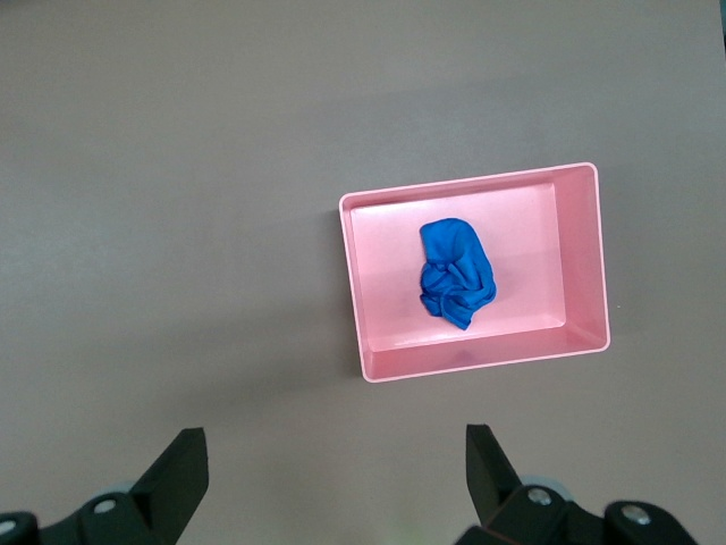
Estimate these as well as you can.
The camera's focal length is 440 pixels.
[request] In the real world, how long is the wad? Tell me briefly.
[reply] Probably 156 millimetres.
[request] Does a 65 millimetres opening suffice to grasp the wad across its width?
[reply] no
[request] Please tell me the depth of the bin as seen from the camera. Answer in a sentence.
[reply] Its depth is about 582 millimetres.
